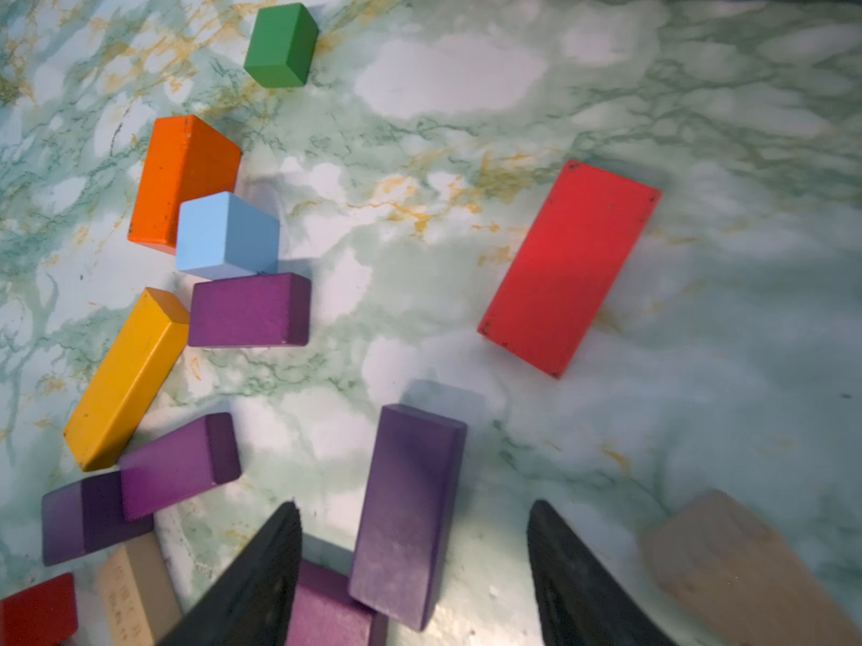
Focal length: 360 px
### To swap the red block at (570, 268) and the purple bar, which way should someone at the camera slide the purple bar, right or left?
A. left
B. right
B

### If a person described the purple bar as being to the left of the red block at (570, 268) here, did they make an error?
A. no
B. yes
A

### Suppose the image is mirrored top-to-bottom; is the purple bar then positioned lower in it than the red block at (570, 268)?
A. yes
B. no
B

